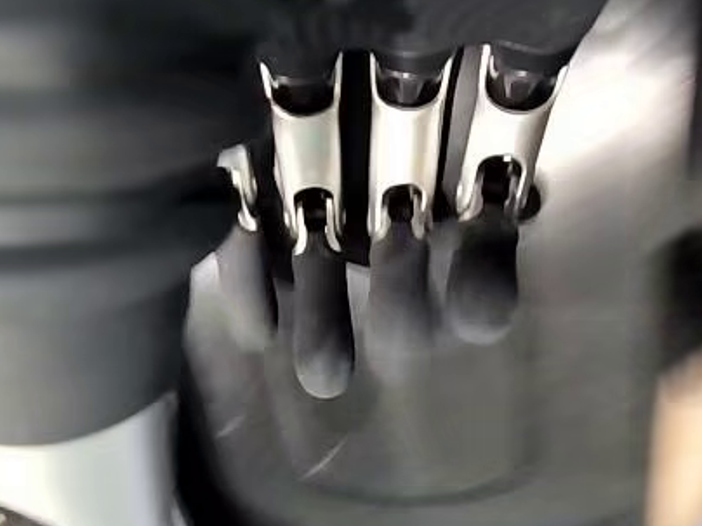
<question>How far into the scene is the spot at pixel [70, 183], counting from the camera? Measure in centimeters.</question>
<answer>It's about 5.1 centimeters away.</answer>
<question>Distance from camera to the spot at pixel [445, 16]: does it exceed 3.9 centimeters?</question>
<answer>yes</answer>
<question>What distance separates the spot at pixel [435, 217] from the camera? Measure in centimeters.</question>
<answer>12.9 centimeters or so.</answer>
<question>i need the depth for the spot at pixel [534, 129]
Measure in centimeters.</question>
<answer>Looks like 10.8 centimeters.</answer>
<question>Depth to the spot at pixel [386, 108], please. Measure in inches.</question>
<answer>Depth: 4.2 inches.</answer>
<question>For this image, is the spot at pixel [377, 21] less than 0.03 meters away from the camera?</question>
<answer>no</answer>
